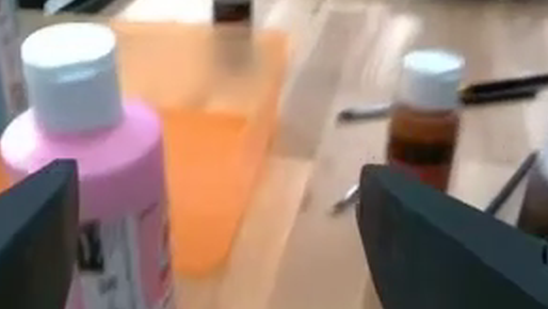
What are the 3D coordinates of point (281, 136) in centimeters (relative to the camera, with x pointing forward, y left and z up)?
(40.6, -0.3, 1.2)

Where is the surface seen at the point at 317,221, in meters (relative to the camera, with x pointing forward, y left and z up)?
(0.339, -0.021, -0.035)

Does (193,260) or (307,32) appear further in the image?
(307,32)

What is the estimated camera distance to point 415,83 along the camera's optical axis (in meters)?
0.305

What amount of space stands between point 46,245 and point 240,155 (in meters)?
0.209

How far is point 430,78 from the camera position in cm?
30.1

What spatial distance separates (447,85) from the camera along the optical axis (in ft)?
0.989

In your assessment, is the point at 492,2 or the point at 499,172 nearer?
the point at 499,172

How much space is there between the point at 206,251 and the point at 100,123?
152 mm

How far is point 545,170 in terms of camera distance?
267mm

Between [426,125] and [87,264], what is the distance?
191 millimetres

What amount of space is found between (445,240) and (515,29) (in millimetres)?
507

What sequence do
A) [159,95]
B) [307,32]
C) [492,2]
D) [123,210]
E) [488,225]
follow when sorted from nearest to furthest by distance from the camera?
[488,225] → [123,210] → [159,95] → [307,32] → [492,2]

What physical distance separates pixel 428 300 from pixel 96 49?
0.108 m

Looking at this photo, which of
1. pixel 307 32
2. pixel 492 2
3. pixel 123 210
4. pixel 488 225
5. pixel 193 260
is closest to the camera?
pixel 488 225

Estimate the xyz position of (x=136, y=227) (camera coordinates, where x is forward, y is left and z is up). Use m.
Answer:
(0.178, 0.041, -0.021)

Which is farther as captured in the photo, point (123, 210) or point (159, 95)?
point (159, 95)

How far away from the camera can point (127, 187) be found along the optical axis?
168 millimetres

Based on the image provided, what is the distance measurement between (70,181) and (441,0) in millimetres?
559

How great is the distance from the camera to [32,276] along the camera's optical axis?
7.9 cm

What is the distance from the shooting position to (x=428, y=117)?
1.018 feet

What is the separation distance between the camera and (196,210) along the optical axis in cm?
29.5

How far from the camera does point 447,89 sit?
303 millimetres
